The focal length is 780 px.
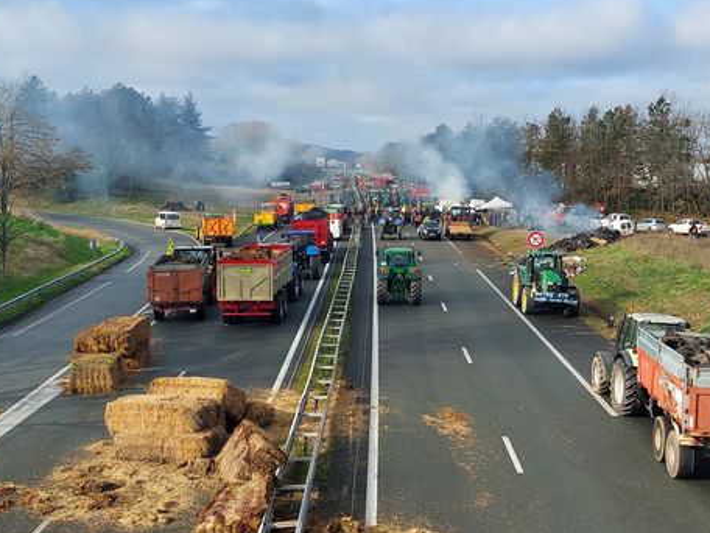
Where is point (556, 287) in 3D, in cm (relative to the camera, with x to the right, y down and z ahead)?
(749, 78, 2871)

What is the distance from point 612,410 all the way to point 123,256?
39384 millimetres

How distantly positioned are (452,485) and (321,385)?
21.3 feet

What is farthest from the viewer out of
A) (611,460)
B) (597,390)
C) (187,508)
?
(597,390)

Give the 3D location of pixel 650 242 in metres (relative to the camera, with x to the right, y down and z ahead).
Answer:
(15.65, -1.28, 40.92)

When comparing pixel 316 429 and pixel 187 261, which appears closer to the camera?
pixel 316 429

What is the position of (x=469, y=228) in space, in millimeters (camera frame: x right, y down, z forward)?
(8843, -2949, 59732)

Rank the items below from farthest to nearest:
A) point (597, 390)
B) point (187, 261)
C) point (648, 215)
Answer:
1. point (648, 215)
2. point (187, 261)
3. point (597, 390)

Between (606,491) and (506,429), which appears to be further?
(506,429)

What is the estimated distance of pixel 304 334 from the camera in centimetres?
2575

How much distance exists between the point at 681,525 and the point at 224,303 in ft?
58.2

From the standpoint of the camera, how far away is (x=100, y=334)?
20.7 m

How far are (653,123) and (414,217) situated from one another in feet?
83.0

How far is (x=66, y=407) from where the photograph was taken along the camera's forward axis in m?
17.8

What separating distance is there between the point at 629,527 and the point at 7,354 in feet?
62.7

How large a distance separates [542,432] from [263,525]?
7539mm

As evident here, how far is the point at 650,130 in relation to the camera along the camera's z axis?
245ft

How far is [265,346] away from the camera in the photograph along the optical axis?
23.9 metres

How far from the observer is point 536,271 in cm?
3016

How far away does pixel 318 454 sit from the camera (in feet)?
46.4

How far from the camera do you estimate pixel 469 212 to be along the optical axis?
216 ft

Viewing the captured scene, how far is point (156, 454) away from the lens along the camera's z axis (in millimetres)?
13967

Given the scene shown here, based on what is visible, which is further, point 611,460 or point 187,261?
point 187,261
